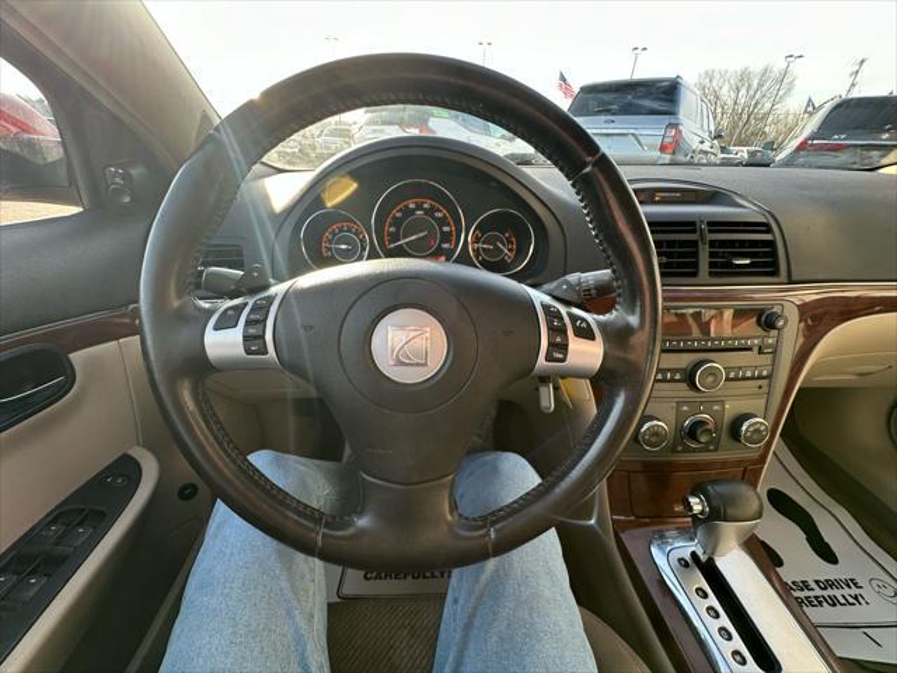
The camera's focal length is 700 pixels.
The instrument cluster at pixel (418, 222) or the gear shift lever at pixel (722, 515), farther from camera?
the instrument cluster
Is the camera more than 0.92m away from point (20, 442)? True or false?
false
